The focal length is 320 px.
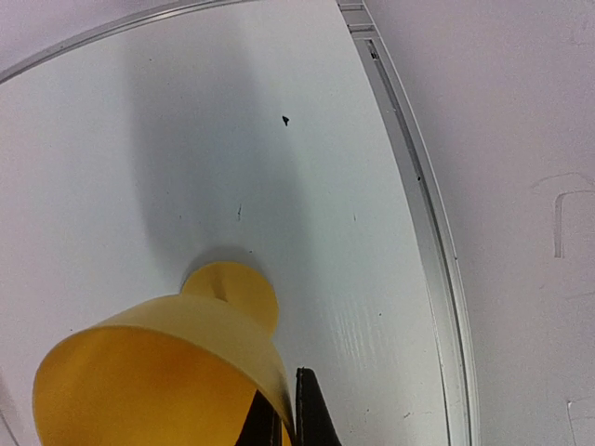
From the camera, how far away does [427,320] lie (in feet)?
0.837

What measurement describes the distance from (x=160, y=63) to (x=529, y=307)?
1.190ft

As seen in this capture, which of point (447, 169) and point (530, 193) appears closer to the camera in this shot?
point (530, 193)

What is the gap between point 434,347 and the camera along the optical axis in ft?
0.837

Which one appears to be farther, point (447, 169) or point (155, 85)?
point (447, 169)

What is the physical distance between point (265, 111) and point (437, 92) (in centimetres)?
14.8

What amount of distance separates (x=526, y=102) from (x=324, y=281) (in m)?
0.196

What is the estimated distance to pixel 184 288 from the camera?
22.5cm

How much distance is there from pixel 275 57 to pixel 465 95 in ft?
0.528

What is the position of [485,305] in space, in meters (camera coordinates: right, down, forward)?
(0.176, 0.074, 0.246)

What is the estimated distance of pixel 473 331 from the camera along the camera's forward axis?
0.884 feet

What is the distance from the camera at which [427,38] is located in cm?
22.4

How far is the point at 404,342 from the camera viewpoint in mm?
251

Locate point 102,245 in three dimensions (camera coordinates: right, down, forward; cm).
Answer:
(-14.7, 1.7, 22.0)

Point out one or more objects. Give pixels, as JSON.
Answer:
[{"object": "yellow bowl", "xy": [158, 372]}]

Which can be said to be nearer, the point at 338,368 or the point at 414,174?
the point at 338,368

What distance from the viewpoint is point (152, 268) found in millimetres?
225

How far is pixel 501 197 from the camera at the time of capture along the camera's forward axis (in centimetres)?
20.4
